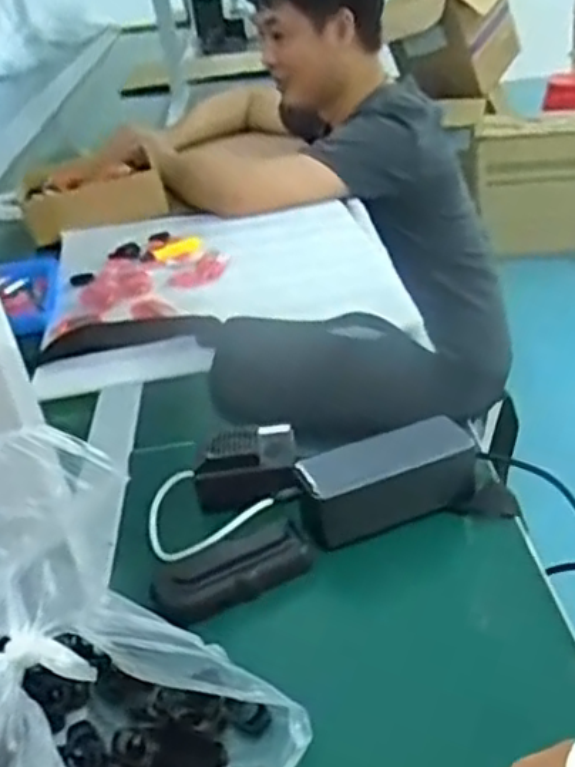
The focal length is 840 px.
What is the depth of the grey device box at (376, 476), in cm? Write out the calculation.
Edge pixels: (301, 510), (478, 451)
Actual span ≈ 13.9 cm
Span in the image = √((478 - 301)² + (510 - 451)²) = 187 px
Depth = focal length · actual span / span in the image = 840 · 13.9 / 187 = 62.4 cm
